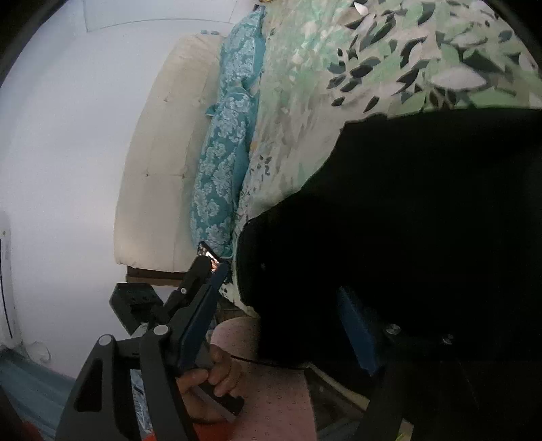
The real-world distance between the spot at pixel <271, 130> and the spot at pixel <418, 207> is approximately 415 mm.
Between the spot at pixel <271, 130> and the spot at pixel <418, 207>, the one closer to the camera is the spot at pixel <418, 207>.
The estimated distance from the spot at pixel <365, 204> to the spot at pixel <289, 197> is 138 mm.
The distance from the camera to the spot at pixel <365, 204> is 156 mm.
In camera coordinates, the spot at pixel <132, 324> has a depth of 172 mm.
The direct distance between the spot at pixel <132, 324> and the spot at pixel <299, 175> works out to 299 mm.
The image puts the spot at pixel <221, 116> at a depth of 683 mm.
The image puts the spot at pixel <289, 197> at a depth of 281 mm.
